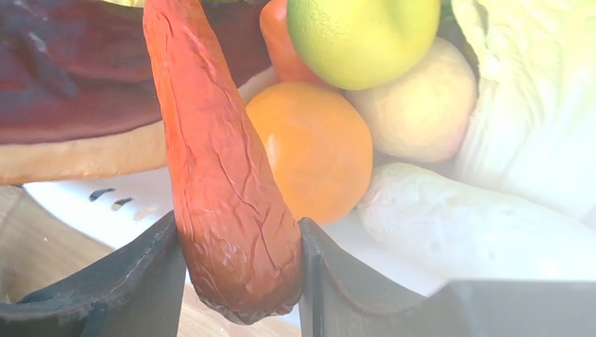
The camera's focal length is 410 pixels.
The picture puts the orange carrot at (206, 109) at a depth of 12.4 cm.
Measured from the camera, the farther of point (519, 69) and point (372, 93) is point (372, 93).
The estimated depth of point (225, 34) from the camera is 22.2 cm.
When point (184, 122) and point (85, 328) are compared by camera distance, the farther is point (184, 122).
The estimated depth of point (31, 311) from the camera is 5.5 cm.
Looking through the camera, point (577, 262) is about 18.3 cm away.
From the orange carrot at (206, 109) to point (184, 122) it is 0.8 cm.
